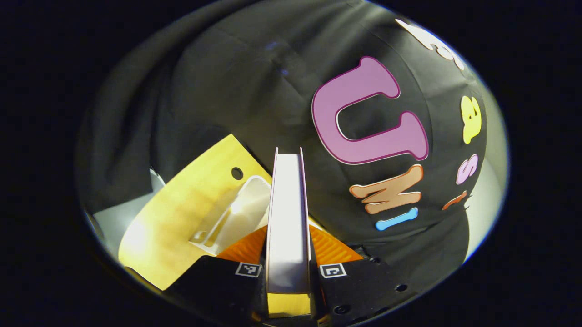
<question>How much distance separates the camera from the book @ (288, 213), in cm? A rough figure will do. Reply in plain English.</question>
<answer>The camera is separated from the book @ (288, 213) by 11 centimeters.</answer>
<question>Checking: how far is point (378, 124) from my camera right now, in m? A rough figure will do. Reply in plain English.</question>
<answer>Point (378, 124) has a depth from the camera of 0.26 meters.</answer>
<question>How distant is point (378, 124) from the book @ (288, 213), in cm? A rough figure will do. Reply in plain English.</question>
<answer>A string stretched from the book @ (288, 213) to point (378, 124) would measure 28 centimeters.</answer>
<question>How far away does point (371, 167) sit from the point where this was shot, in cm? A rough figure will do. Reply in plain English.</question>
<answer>Point (371, 167) lies at roughly 36 centimeters from the camera.</answer>
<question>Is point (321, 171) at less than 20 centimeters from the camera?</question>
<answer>No</answer>
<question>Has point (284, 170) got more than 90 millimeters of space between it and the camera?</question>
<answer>Yes</answer>
